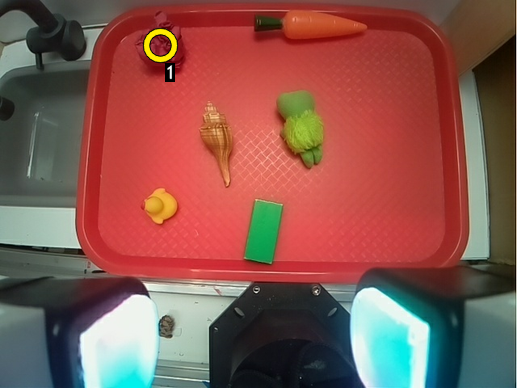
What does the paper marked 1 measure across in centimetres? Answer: 4.8 centimeters.
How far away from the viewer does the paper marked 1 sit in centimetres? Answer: 27.8 centimeters.
